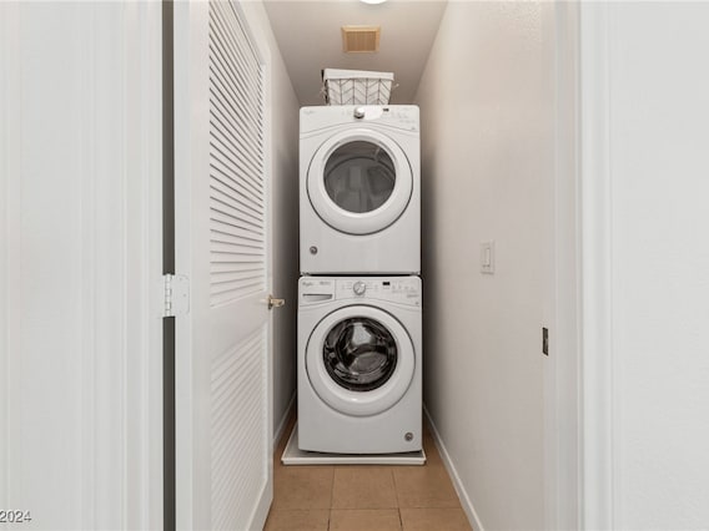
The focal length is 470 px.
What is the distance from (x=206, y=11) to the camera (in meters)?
1.08

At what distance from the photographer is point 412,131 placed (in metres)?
2.36

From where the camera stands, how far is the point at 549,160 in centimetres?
77

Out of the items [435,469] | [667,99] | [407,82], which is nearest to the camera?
[667,99]

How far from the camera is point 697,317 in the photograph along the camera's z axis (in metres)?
0.66

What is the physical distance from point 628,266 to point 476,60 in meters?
1.28

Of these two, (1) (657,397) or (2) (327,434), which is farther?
(2) (327,434)

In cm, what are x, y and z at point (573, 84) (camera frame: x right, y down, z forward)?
(32, -27, 68)

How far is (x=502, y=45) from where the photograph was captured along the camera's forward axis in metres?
1.40

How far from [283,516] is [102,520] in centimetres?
123

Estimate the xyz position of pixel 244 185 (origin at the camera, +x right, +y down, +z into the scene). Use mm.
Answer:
(-339, -247, 1438)

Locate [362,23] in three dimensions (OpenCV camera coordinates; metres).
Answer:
(0.04, -1.21, 2.33)

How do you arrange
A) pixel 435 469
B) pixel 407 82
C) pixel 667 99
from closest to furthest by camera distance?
1. pixel 667 99
2. pixel 435 469
3. pixel 407 82

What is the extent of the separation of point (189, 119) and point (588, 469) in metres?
0.94

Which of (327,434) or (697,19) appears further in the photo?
(327,434)

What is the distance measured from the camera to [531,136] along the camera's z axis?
3.84 ft

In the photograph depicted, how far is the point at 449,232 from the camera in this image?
7.14ft

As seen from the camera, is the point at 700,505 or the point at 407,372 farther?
the point at 407,372

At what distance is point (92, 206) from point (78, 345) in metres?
0.21

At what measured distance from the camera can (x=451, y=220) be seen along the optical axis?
2.15 metres

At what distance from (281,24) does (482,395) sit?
6.58 feet

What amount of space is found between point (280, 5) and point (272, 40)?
27 cm

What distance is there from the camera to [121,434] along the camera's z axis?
28.9 inches
